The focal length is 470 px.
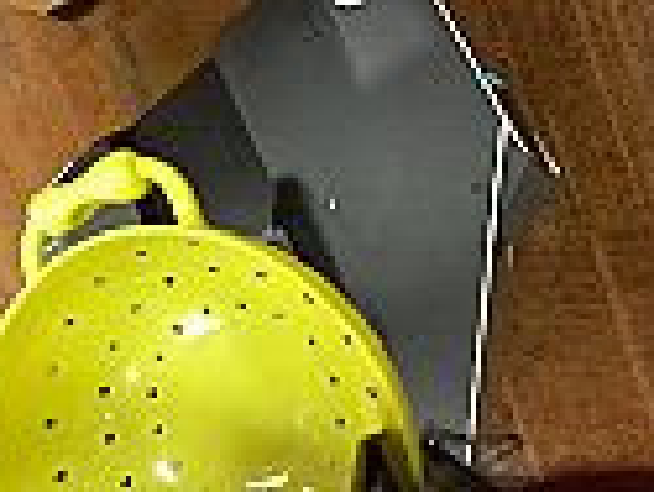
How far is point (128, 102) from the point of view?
91.9 cm

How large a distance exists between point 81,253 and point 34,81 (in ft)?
3.581

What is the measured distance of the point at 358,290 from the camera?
478 mm

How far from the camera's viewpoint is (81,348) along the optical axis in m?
0.147

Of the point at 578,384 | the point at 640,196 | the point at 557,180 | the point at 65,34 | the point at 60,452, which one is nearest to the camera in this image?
the point at 60,452

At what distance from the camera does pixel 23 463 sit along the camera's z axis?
0.457 feet

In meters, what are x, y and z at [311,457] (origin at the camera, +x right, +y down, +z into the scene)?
(-0.005, 0.069, 0.154)

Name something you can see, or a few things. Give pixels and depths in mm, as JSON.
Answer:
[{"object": "yellow colander", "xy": [185, 369], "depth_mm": 161}]

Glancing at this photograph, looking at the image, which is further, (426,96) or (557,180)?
(557,180)

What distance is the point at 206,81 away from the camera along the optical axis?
58.3cm

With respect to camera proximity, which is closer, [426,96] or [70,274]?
[70,274]

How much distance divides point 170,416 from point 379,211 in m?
0.336

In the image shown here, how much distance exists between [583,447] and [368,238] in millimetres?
568

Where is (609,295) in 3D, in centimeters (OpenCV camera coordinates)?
(41.2, 7.3, 69.2)

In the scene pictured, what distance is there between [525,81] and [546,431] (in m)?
0.552

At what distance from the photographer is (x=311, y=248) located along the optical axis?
0.473 meters

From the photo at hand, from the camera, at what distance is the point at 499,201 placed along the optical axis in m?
0.430

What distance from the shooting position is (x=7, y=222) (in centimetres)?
111.8
